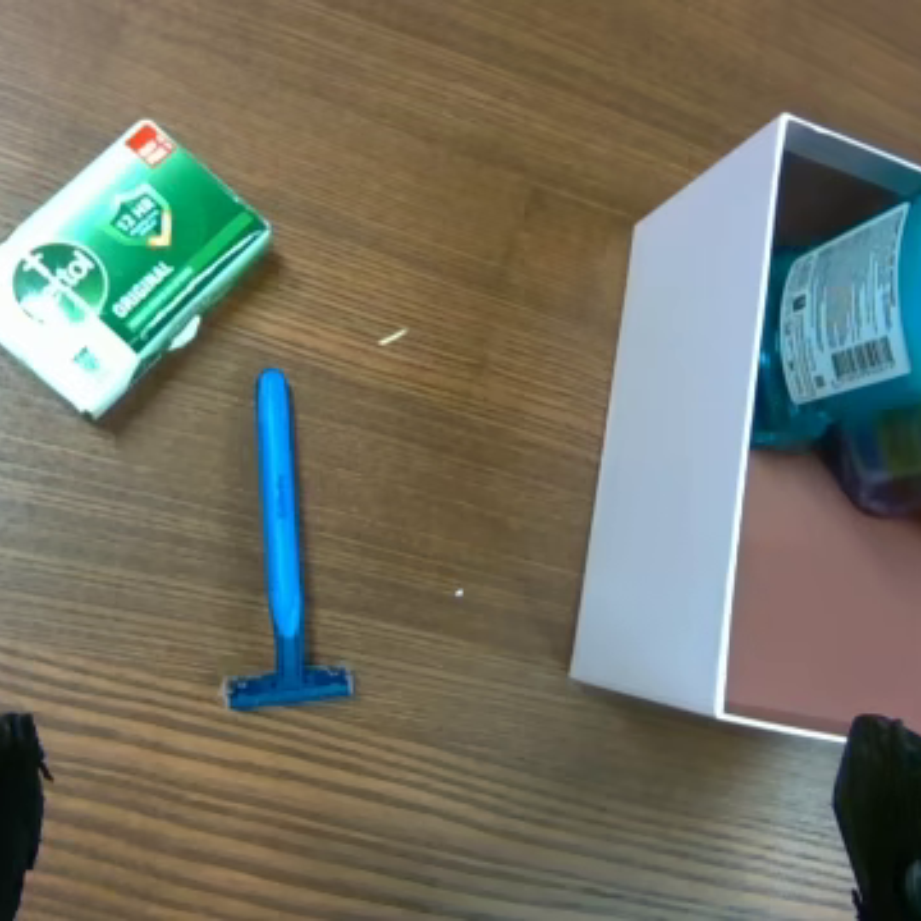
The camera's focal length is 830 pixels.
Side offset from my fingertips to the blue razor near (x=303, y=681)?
46 mm left

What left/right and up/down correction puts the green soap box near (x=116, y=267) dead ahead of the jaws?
102 mm left, 13 mm up

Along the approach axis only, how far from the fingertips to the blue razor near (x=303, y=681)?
About 146 mm

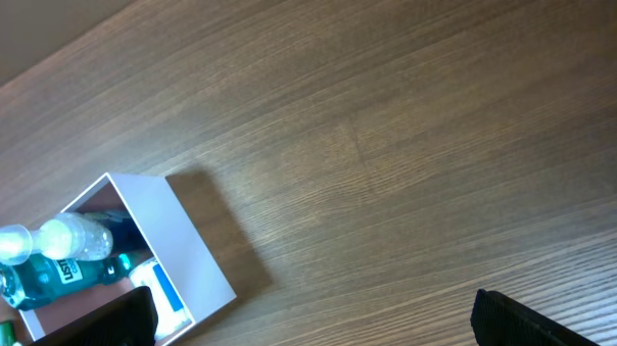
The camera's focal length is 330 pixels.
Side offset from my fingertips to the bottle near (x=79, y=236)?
255 mm left

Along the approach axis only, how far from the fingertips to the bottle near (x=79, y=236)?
About 213 mm

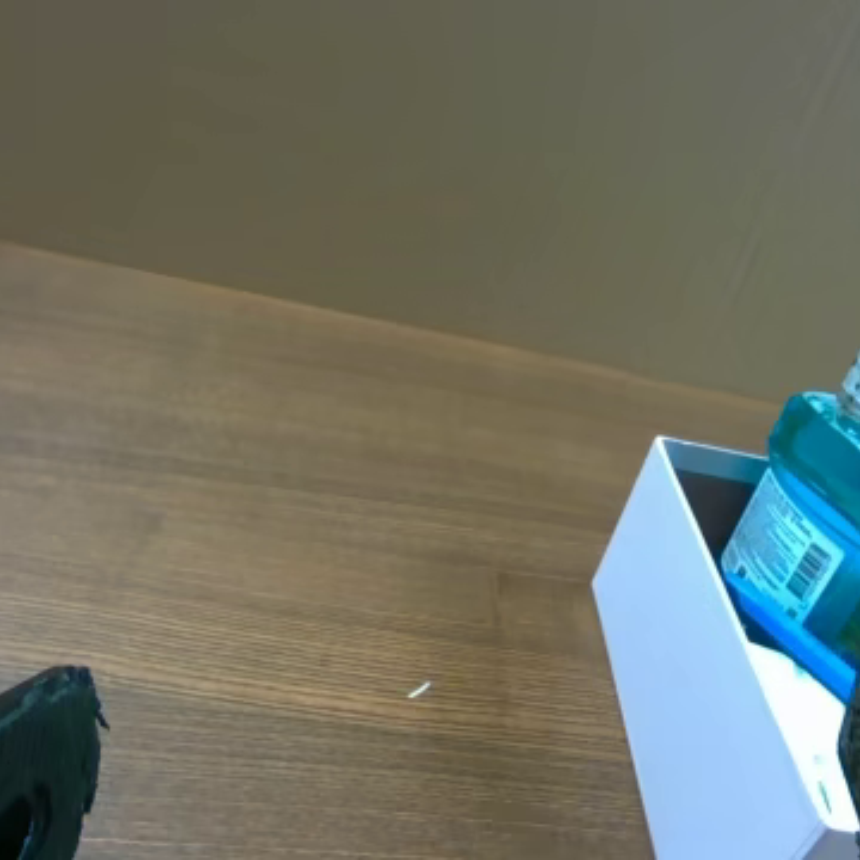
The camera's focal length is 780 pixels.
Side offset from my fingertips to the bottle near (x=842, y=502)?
145 mm right

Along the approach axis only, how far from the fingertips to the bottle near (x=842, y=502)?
About 190 mm

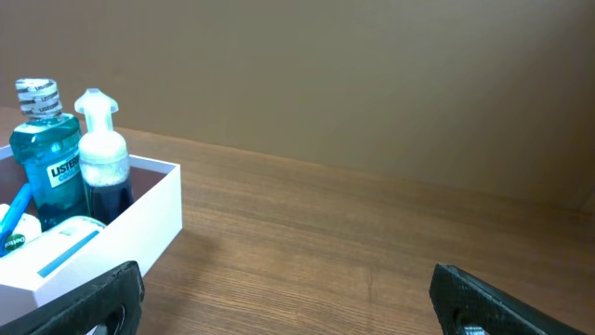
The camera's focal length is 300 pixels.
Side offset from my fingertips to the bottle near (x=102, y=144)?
191 mm left

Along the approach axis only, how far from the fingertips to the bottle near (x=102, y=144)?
About 205 mm

